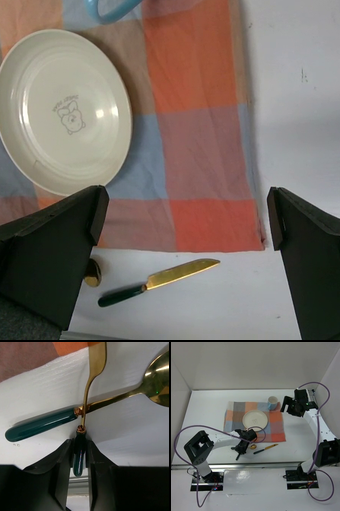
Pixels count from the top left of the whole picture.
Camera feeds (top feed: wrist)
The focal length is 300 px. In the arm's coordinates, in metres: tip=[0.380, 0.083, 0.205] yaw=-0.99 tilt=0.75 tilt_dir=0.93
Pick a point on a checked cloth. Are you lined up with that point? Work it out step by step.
Checked cloth: pixel (191, 89)
Going straight down, the gripper lands at: (244, 146)
Error right in the picture ≈ -0.058 m
Error up in the picture ≈ 0.059 m
Picture right, in the arm's axes = (cos(yaw), sin(yaw)) = (cos(-0.99), sin(-0.99)) = (0.549, -0.836)
Picture up, in the arm's axes = (-sin(yaw), cos(yaw)) = (0.836, 0.549)
Move = error right * picture right + error up * picture up = -0.058 * (0.549, -0.836) + 0.059 * (0.836, 0.549) = (0.017, 0.081) m
Target = tip + move = (0.380, 0.083) + (0.017, 0.081) = (0.397, 0.164) m
Distance to move = sqrt(0.017^2 + 0.081^2) = 0.083 m
Lined up (within 0.02 m)? 0.083 >= 0.02, so no
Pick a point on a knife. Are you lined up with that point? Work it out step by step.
Knife: pixel (161, 280)
Going straight down, the gripper lands at: (244, 146)
Error right in the picture ≈ -0.107 m
Error up in the picture ≈ -0.186 m
Picture right, in the arm's axes = (cos(yaw), sin(yaw)) = (cos(-0.99), sin(-0.99)) = (0.549, -0.836)
Picture up, in the arm's axes = (-sin(yaw), cos(yaw)) = (0.836, 0.549)
Move = error right * picture right + error up * picture up = -0.107 * (0.549, -0.836) + (-0.186) * (0.836, 0.549) = (-0.214, -0.013) m
Target = tip + move = (0.380, 0.083) + (-0.214, -0.013) = (0.166, 0.070) m
Distance to move = sqrt((-0.214)^2 + (-0.013)^2) = 0.214 m
Lined up (within 0.02 m)? 0.214 >= 0.02, so no
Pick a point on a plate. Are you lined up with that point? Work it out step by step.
Plate: pixel (62, 112)
Going straight down, the gripper lands at: (244, 146)
Error right in the picture ≈ -0.232 m
Error up in the picture ≈ 0.033 m
Picture right, in the arm's axes = (cos(yaw), sin(yaw)) = (cos(-0.99), sin(-0.99)) = (0.549, -0.836)
Picture up, in the arm's axes = (-sin(yaw), cos(yaw)) = (0.836, 0.549)
Move = error right * picture right + error up * picture up = -0.232 * (0.549, -0.836) + 0.033 * (0.836, 0.549) = (-0.100, 0.212) m
Target = tip + move = (0.380, 0.083) + (-0.100, 0.212) = (0.280, 0.295) m
Distance to move = sqrt((-0.100)^2 + 0.212^2) = 0.234 m
Lined up (within 0.02 m)? 0.234 >= 0.02, so no
